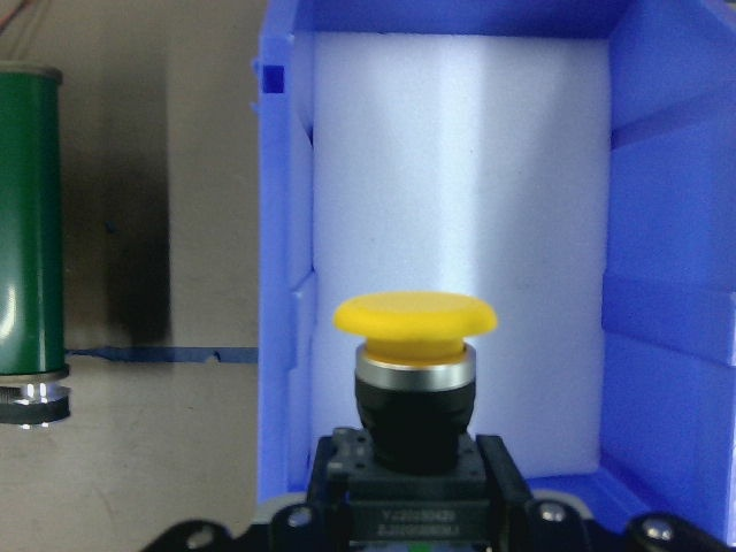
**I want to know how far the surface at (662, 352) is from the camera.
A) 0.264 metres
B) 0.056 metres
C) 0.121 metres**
A

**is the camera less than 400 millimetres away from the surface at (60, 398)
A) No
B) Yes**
B

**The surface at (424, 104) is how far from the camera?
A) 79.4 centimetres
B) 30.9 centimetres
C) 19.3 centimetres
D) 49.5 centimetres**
B

